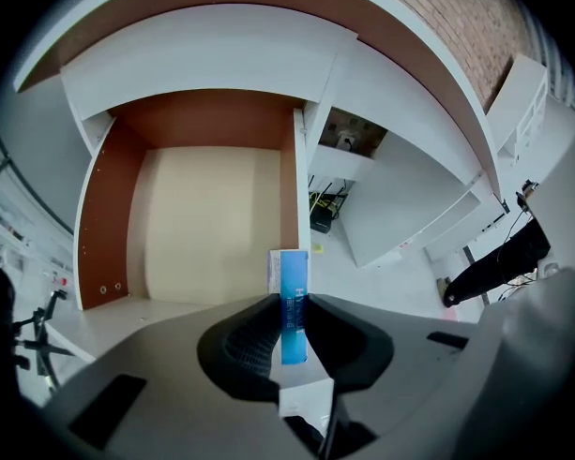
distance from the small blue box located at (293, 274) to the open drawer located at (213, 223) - 7.4 inches
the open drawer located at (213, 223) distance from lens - 9.0 inches
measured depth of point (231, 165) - 9.9 inches
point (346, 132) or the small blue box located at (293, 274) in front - the small blue box located at (293, 274)
